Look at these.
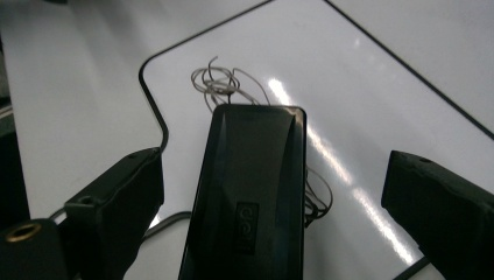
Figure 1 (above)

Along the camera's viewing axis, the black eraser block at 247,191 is 4.4 inches out.
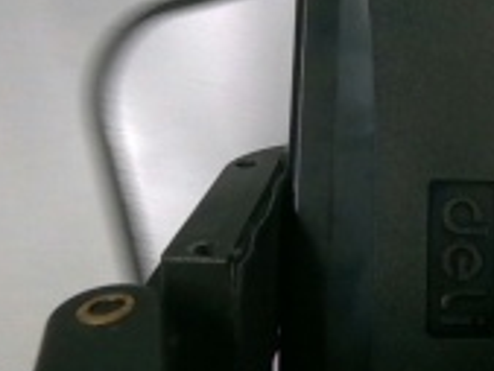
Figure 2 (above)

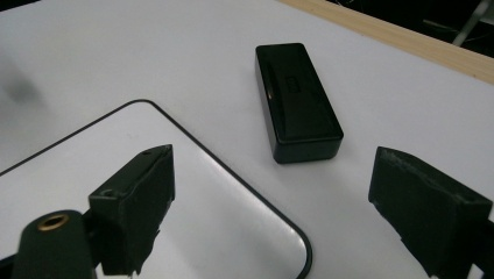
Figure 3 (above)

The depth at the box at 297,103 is 7.8 inches.
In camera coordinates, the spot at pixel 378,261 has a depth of 6.0 inches.
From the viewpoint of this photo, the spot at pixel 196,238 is 6.3 inches away.
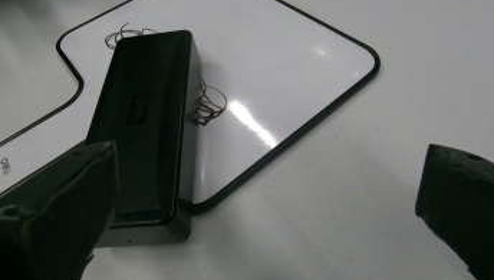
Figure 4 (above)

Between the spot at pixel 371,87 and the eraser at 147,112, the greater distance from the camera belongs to the spot at pixel 371,87.
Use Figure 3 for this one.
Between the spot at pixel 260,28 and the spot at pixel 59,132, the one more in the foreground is the spot at pixel 59,132.
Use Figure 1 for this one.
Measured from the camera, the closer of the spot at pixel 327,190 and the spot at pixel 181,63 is the spot at pixel 327,190.
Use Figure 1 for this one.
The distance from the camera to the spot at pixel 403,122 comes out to 6.0 inches.
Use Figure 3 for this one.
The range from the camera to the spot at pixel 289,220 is 6.5 inches.
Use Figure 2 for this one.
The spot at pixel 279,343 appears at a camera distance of 3.1 inches.
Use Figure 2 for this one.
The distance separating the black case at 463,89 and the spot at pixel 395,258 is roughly 0.9 inches.
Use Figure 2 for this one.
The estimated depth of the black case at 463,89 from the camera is 3.0 inches.
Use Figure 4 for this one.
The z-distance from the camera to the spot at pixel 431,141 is 6.6 inches.
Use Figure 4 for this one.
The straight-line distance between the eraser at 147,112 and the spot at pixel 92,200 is 3.5 inches.
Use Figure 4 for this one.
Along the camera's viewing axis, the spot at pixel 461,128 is 6.7 inches out.
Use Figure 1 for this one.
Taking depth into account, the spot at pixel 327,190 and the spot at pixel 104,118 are 6.3 inches apart.
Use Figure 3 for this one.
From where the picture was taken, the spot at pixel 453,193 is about 2.5 inches away.
